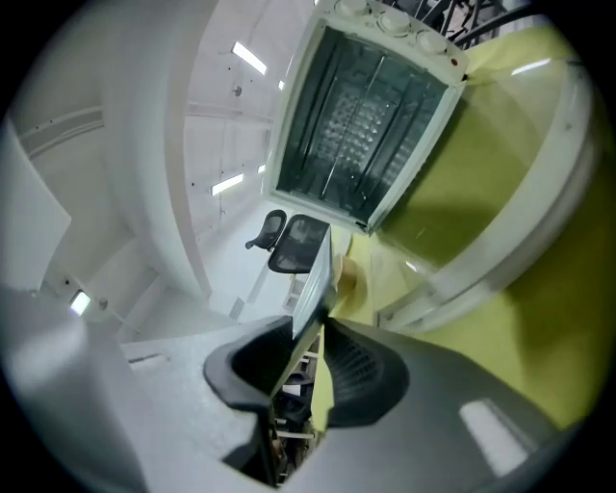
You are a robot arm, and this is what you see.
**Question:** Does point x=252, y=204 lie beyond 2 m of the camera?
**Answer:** yes

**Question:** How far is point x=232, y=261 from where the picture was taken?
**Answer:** 3.19 m

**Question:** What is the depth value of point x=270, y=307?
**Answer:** 2.86 m

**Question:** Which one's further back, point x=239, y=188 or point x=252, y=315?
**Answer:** point x=239, y=188

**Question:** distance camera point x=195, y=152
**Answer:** 2.14 m

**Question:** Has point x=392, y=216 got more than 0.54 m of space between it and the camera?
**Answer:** no

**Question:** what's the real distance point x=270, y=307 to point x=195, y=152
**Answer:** 3.54 m

